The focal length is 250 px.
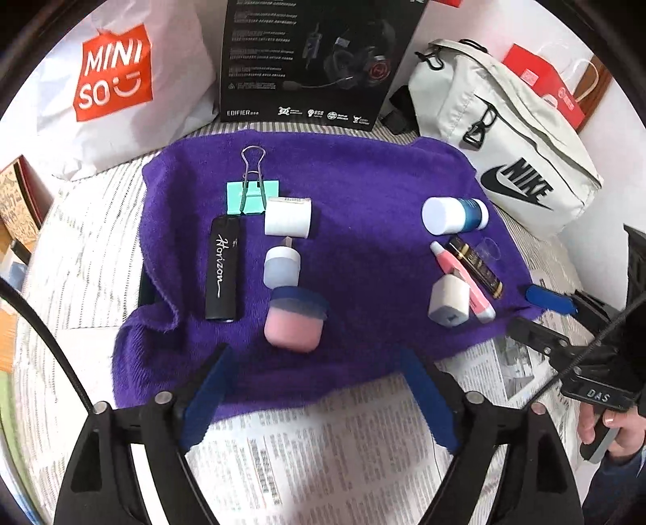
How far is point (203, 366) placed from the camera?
3.44 inches

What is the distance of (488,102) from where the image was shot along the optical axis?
0.625 ft

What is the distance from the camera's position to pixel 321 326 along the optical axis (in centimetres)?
14.7

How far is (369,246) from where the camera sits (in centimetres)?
19.8

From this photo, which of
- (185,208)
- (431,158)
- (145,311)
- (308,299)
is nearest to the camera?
(145,311)

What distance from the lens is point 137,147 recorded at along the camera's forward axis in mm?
183

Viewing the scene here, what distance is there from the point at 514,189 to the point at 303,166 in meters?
0.294

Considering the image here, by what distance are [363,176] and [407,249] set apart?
9.1 cm

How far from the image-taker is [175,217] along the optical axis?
5.97 inches

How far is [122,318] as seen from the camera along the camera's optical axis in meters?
0.136

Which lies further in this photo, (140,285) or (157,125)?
(157,125)

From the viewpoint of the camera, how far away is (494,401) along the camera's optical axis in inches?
6.35

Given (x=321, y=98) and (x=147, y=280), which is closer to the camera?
(x=147, y=280)

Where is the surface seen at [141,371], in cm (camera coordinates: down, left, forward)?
(4.5, 8.8, 9.4)

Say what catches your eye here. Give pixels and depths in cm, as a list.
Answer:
- fuzzy purple towel (363,182): 23.3 cm
- pink jar (294,323): 13.9 cm

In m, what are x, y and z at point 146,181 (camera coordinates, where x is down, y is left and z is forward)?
(-0.084, 0.145, 0.158)

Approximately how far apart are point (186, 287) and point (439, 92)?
0.368m

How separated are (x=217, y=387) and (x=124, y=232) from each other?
173mm
